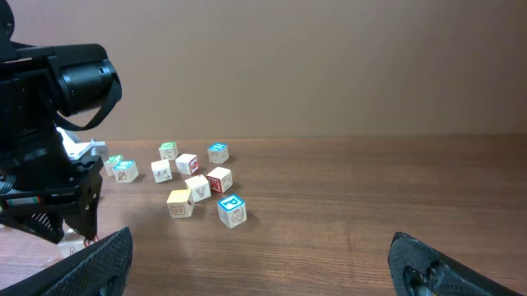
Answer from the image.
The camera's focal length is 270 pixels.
**After mirroring the image top-to-bottom, which would appear higher, the pale wooden cube at column 179, row 201 or the top cube at column 218, row 151?**
the pale wooden cube

**After turning the picture upside down, would the white cube at column 231, row 205 end up nearer the top edge than the top cube at column 218, row 151?**
yes

